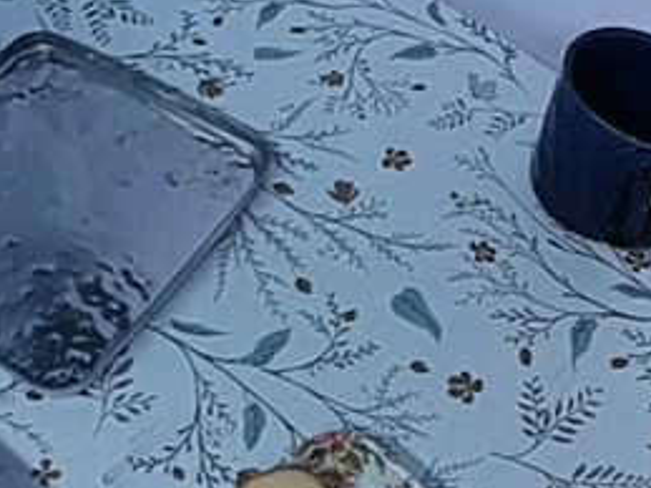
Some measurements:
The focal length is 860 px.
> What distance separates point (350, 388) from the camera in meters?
0.391 m
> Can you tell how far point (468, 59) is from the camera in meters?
0.536 m
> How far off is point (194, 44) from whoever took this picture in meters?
0.517 m
